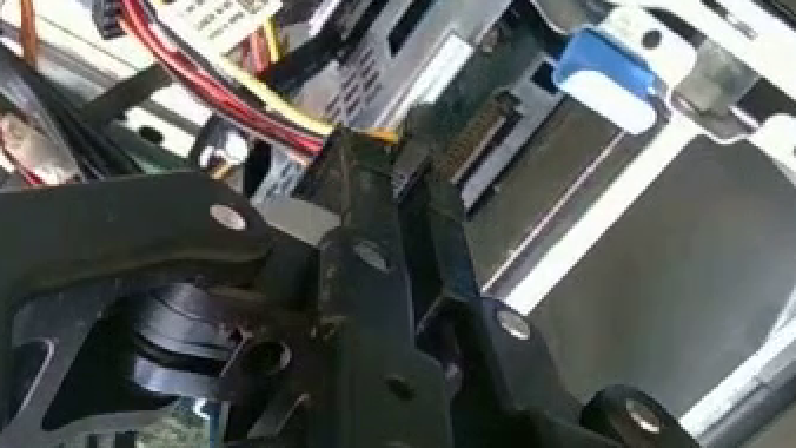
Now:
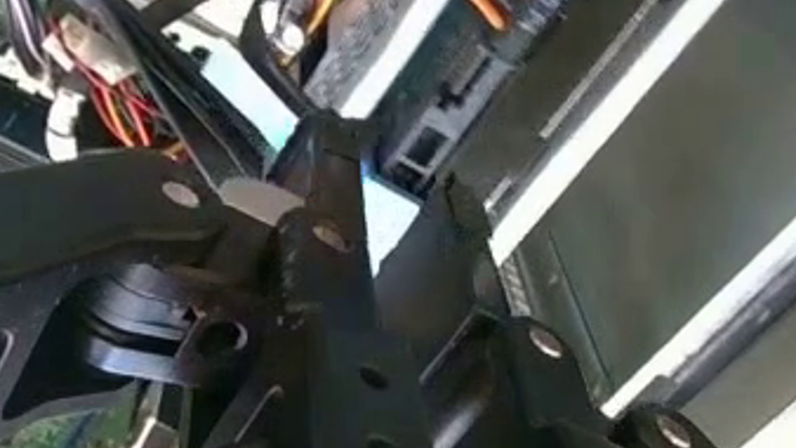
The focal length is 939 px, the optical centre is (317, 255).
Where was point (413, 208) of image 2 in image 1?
hidden
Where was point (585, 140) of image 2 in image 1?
[519, 300]
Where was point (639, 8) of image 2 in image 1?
[573, 181]
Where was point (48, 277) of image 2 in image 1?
on the gripper
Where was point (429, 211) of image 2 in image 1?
hidden
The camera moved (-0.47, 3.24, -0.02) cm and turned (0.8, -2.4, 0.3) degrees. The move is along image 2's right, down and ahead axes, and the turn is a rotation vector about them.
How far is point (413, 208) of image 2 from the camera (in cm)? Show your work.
In image 1: hidden, so can't triangulate
Estimated depth ≈ 18.1 cm
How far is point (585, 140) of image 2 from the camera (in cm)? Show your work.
In image 1: (519, 300)
Lens distortion: small
Without the rotation = (519, 300) rotated by (-0.8, 2.4, -0.3) degrees = (561, 312)
Shift in y = 312 - 140 = 172 px
Pixels from centre = 312 - 255 = 57 px
Depth = (focal length × move down - pixels from centre × move ahead) / shift = (939 × 3.24 - 57 × (-0.02)) / 172 = (3042.36 - (-1.14)) / 172 = 3043.5 / 172 = 17.7 cm
